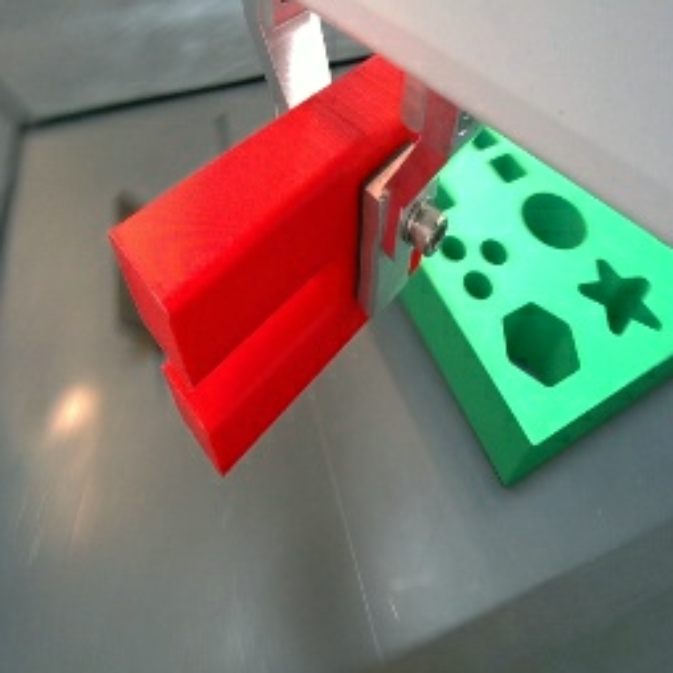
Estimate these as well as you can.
How far is pixel 616,250 from where the picture was taken (millimetres)? Tell me briefly.
Seen from the camera, pixel 616,250 lies at a depth of 324 mm.
Give the depth of pixel 210,184 relative to the camera. Answer in millimetres. Tell me briefly.
From where the picture was taken, pixel 210,184 is about 107 mm away.
Next: pixel 573,483 or pixel 25,650, which is closer to the camera? Tell me briefly.
Of pixel 573,483 and pixel 25,650, the lower depth value goes to pixel 25,650.
